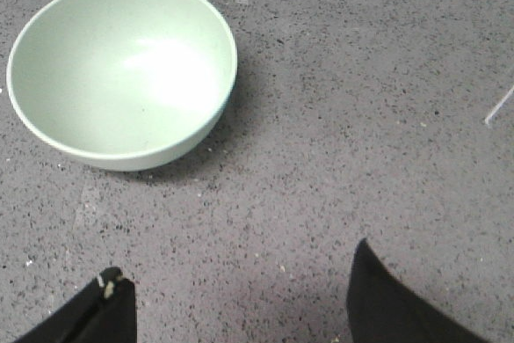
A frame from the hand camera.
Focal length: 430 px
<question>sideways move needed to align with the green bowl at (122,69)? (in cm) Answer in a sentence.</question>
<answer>To line the gripper up with the green bowl at (122,69), it needs to move 8.3 cm to the left.</answer>
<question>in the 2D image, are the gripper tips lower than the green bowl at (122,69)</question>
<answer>Yes.</answer>
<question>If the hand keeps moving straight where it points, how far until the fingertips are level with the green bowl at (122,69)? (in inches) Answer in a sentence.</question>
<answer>The green bowl at (122,69) lies ahead of the gripper tips, along the gripper axis, by 8.9 in.</answer>
